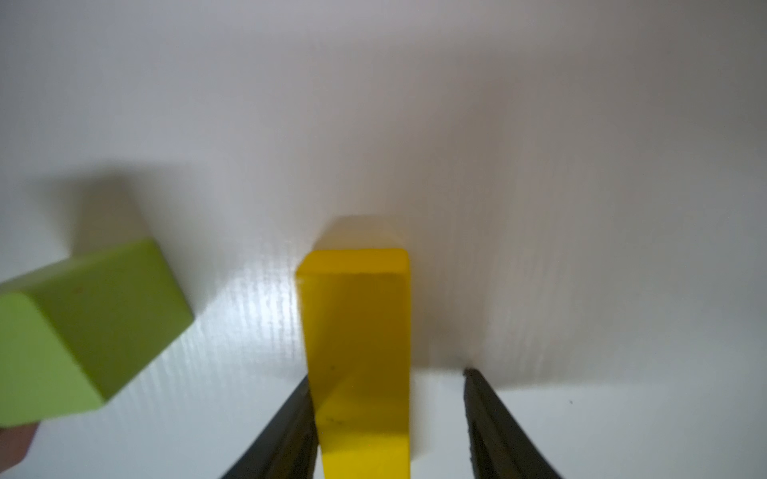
Up/down to aim the gripper at the yellow block near (x=357, y=323) (camera frame)	up
the yellow block near (x=357, y=323) L-R distance from jaws (cm; count right as positive)	-0.9
the yellow block near (x=357, y=323) distance from lens (cm)	7.0
